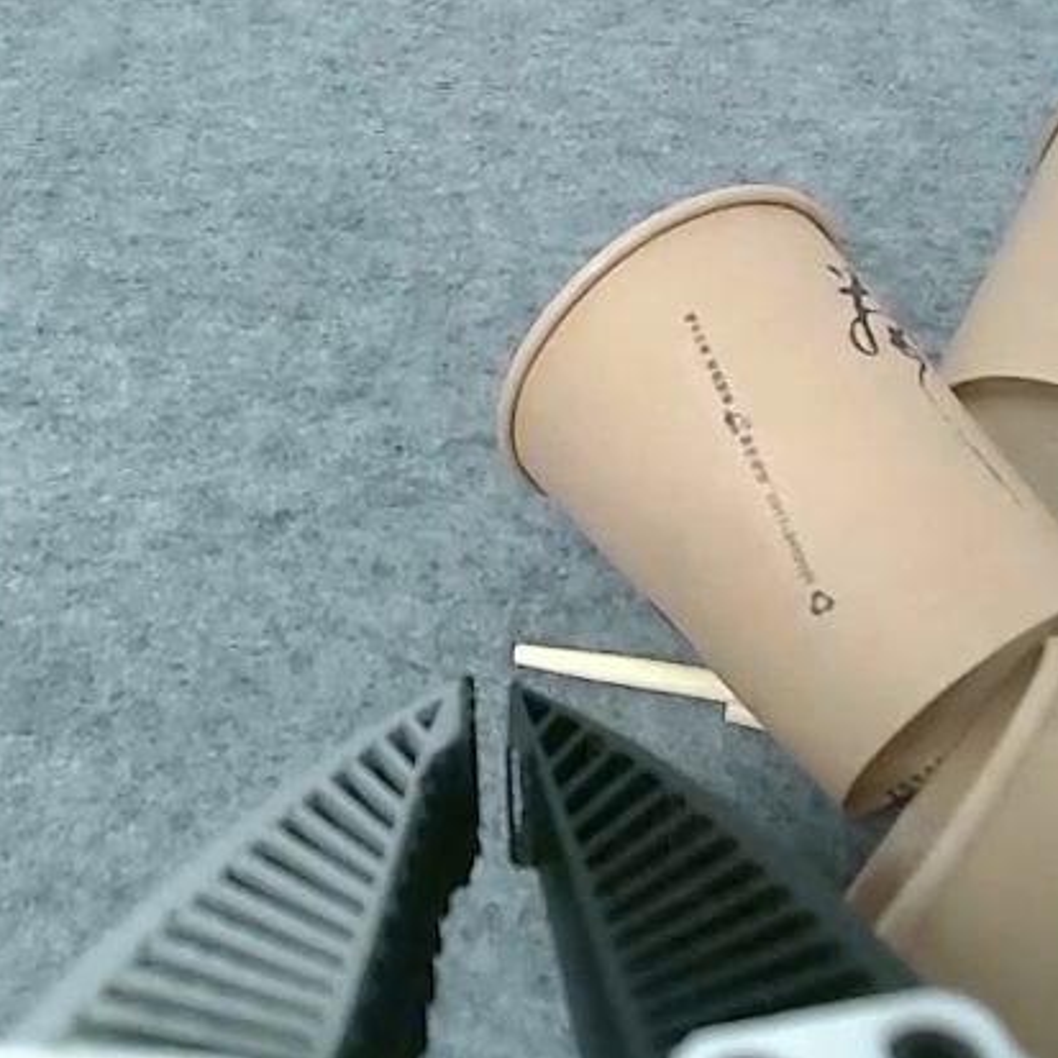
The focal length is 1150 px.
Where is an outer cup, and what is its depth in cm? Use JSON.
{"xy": [718, 398], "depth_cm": 17.5}
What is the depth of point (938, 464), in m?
0.169
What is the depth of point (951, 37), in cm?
35.0
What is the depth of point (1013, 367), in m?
0.197
